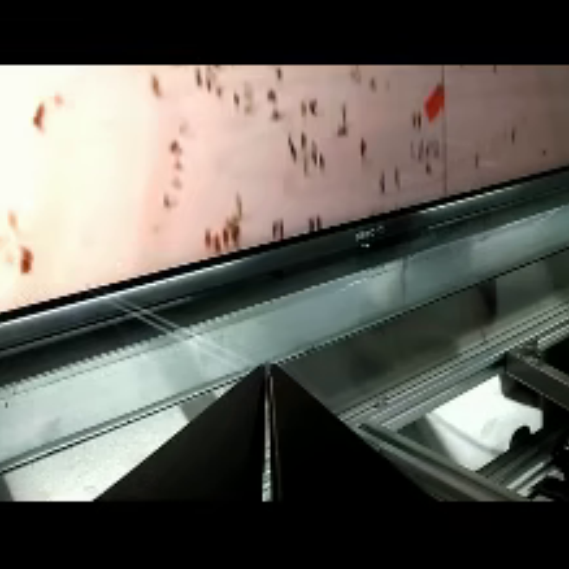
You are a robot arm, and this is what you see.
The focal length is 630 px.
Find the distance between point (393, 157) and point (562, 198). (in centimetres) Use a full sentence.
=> The Euclidean distance from point (393, 157) to point (562, 198) measures 21.8 cm.
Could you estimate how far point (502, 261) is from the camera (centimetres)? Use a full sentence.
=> The z-distance from the camera to point (502, 261) is 51.8 cm.
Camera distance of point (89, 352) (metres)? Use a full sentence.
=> Along the camera's viewing axis, point (89, 352) is 0.311 m out.
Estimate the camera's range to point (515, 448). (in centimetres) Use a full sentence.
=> Point (515, 448) sits 58.1 cm from the camera.
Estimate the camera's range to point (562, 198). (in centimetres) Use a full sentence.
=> The distance between the lens and point (562, 198) is 56.9 cm.
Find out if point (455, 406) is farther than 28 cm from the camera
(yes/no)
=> yes
